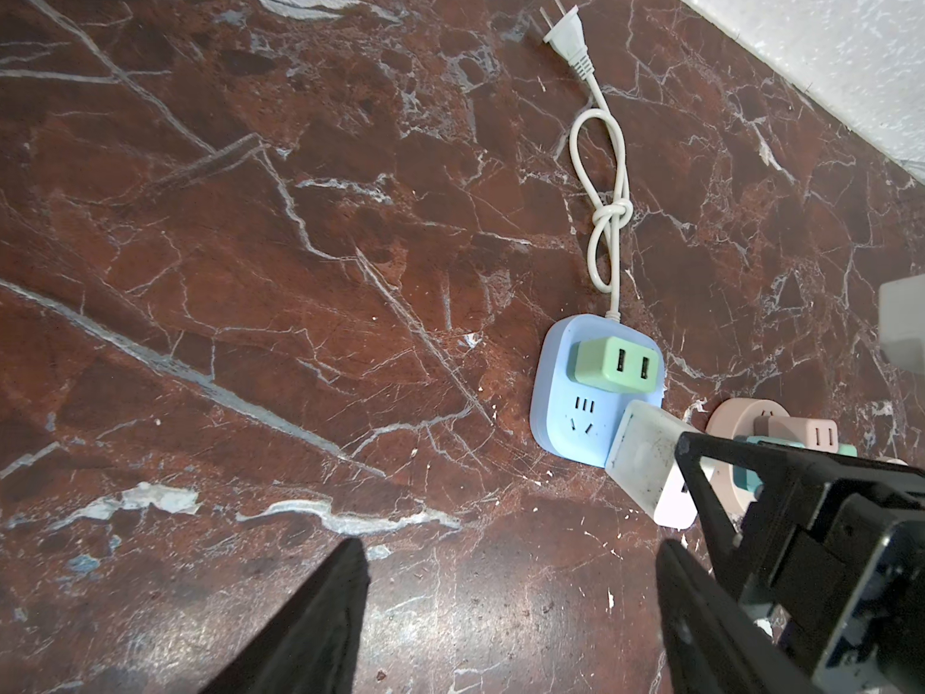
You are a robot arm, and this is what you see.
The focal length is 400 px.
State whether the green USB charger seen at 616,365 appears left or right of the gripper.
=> right
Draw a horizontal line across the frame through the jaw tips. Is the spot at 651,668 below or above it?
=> below
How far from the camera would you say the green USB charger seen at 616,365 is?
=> 240 mm
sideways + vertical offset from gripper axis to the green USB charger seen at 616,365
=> right by 62 mm / down by 35 mm
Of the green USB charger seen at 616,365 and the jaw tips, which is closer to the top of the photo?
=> the green USB charger seen at 616,365
